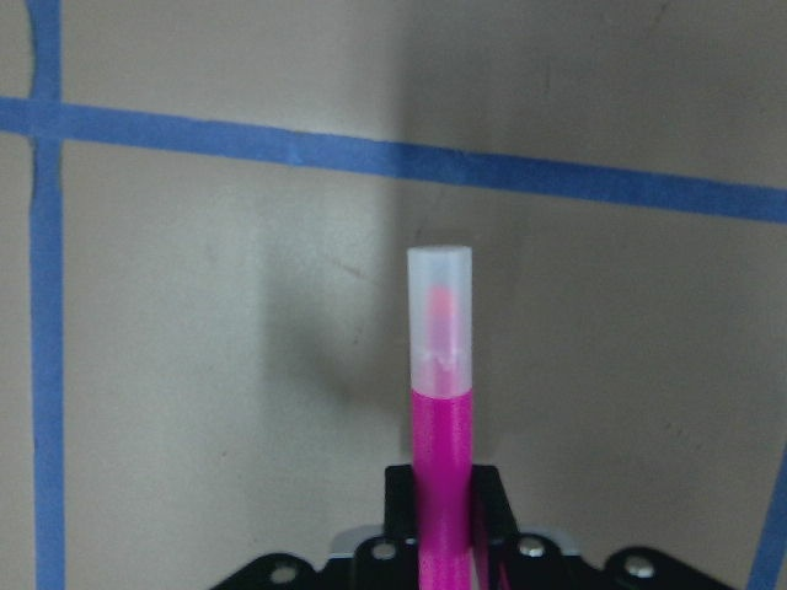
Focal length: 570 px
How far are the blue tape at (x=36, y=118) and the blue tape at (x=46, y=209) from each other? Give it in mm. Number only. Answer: 26
